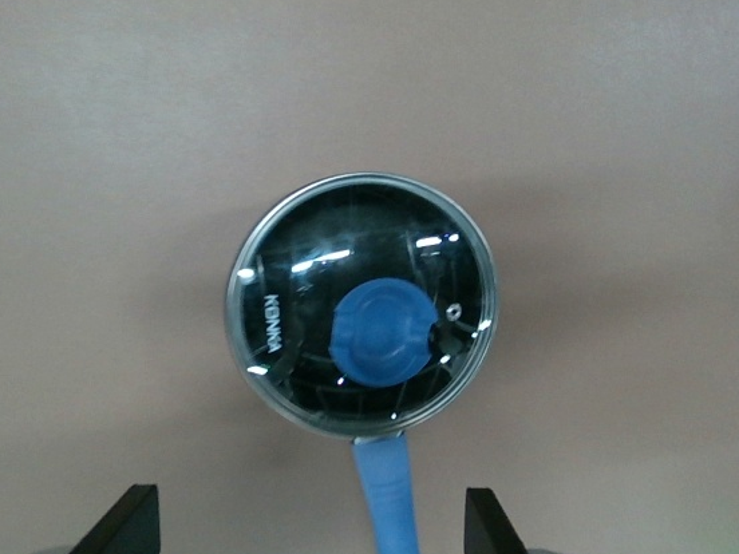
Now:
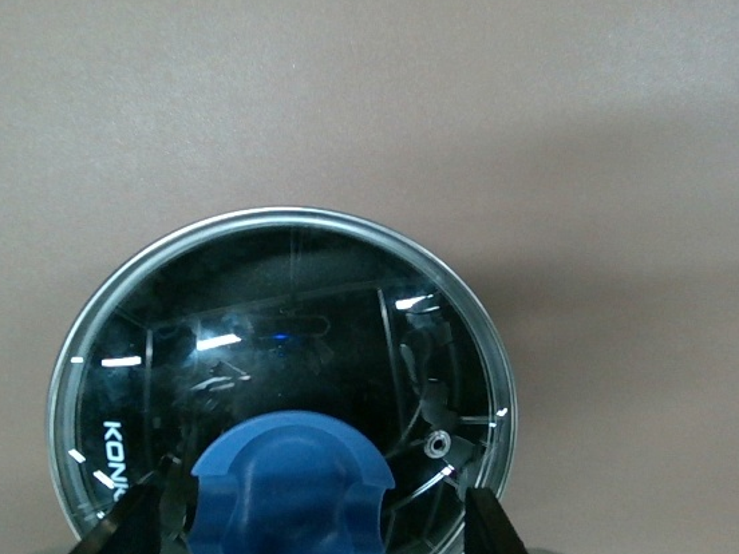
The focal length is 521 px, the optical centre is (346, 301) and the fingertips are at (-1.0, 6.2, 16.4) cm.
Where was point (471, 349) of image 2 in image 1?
[470, 263]
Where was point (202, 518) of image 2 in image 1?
[340, 334]
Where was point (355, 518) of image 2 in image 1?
[417, 332]
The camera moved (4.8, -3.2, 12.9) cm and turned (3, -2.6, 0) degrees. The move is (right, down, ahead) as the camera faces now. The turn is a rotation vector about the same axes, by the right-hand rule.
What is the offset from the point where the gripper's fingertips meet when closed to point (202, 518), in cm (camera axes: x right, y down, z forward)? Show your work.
Match in image 1: (340, 334)
Lens distortion: small
With the camera's turn undone = (340, 334) rotated by (-3, 2.6, 0) degrees = (364, 362)
Shift in x = 364 - 202 = 162 px
Pixels from centre = 364 - 346 = 18 px
Depth = (focal length * move right - pixels from centre * move ahead) / shift = (521 * 4.8 - 18 * 12.9) / 162 = (2500.8 - 232.2) / 162 = 2268.6 / 162 = 14.0 cm
Right of the camera = (x - centre x) * depth / focal length = (202 - 346) * 14.0 / 521 = -3.9 cm
Down from the camera = (y - centre y) * depth / focal length = (518 - 301) * 14.0 / 521 = 5.8 cm
From the fingertips = (right, down, depth) - fingertips = (-3.9, 5.8, 14.0) - (-1.0, 6.2, 16.4) = (-2.9, -0.4, -2.4) cm
Between the fingers? maybe
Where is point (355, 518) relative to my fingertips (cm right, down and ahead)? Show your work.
Match in image 1: (417, 332)
Lens distortion: small
With the camera's turn undone = (417, 332) rotated by (-3, 2.6, 0) degrees = (442, 360)
Shift in y = 360 - 518 = -158 px
Pixels from centre = 360 - 301 = 59 px
Depth = (focal length * move down - pixels from centre * move ahead) / shift = (521 * (-3.2) - 59 * 12.9) / (-158) = (-1667.2 - 761.1) / (-158) = -2428.3 / (-158) = 15.4 cm
Right of the camera = (x - centre x) * depth / focal length = (355 - 346) * 15.4 / 521 = 0.3 cm
Down from the camera = (y - centre y) * depth / focal length = (518 - 301) * 15.4 / 521 = 6.4 cm
From the fingertips = (right, down, depth) - fingertips = (0.3, 6.4, 15.4) - (-1.0, 6.2, 16.4) = (1.3, 0.2, -1.0) cm
Between the fingers? yes
